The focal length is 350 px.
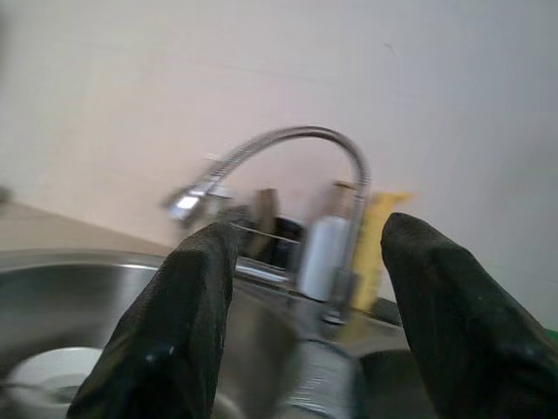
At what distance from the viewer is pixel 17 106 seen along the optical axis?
849 millimetres

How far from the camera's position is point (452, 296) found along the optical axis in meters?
0.063

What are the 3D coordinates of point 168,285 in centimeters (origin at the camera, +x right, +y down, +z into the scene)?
(-2.0, 1.5, 6.5)

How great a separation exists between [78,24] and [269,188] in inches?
25.74

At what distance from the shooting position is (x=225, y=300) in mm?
83

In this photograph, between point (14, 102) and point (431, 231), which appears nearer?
point (431, 231)

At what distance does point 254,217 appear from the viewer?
0.591 meters

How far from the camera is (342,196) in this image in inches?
22.51

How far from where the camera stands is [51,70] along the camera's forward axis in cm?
83.9

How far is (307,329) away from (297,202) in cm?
23.9

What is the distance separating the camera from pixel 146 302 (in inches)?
2.43

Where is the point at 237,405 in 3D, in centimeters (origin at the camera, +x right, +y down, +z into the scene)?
(-5.8, 27.7, 48.7)

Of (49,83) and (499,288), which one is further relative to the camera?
(49,83)

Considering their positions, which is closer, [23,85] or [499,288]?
[499,288]

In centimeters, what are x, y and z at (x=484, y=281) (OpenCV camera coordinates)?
(3.7, 1.4, 6.4)

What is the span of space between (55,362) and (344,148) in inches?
18.73

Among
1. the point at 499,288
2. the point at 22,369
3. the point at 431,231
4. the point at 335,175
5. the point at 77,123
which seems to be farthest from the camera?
the point at 77,123

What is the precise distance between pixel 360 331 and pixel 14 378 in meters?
0.432

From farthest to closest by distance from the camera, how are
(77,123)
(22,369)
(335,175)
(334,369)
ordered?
(77,123) > (335,175) > (22,369) > (334,369)

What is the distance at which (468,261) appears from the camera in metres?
0.069

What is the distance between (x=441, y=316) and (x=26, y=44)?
3.577 feet

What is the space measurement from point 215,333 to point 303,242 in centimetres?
51.5

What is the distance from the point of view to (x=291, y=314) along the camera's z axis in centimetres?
49.2
